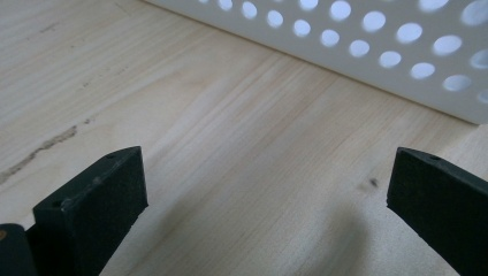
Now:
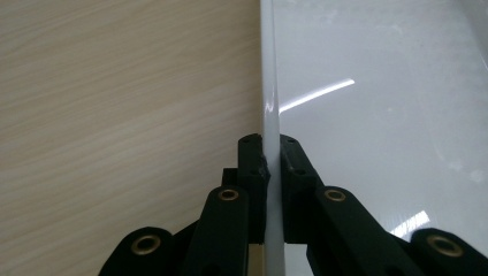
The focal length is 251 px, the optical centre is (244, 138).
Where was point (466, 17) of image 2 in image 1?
out of view
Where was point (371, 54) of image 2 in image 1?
out of view
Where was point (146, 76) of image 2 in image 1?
out of view
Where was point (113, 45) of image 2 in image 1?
out of view
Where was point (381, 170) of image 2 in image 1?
[147, 78]
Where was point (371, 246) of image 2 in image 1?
on the gripper
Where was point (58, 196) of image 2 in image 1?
out of view
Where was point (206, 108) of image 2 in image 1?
out of view
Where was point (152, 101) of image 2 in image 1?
out of view
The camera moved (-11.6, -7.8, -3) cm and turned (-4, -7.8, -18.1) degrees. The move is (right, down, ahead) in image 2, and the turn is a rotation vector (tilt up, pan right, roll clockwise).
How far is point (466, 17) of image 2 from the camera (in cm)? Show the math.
Same point in image 1: out of view, so can't triangulate
Estimated depth ≈ 22.6 cm
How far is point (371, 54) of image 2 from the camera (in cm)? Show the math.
Same point in image 1: out of view, so can't triangulate
Estimated depth ≈ 20.9 cm
